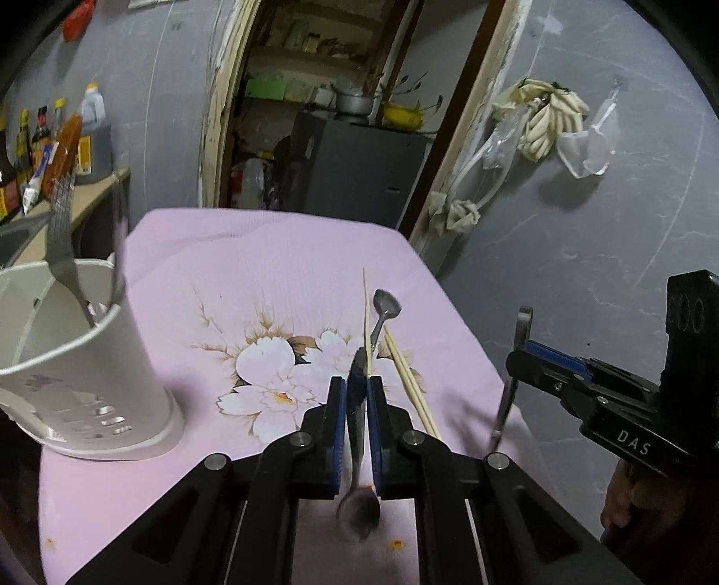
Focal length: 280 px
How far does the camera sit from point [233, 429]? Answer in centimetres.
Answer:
17.6 centimetres.
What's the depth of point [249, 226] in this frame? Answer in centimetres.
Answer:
36.8 centimetres.
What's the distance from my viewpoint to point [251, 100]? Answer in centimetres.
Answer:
125.7 centimetres.
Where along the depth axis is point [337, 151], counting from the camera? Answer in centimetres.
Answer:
93.9 centimetres.
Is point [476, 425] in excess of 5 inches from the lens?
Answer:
Yes.
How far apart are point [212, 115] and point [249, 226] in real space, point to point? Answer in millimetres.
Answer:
393 millimetres.
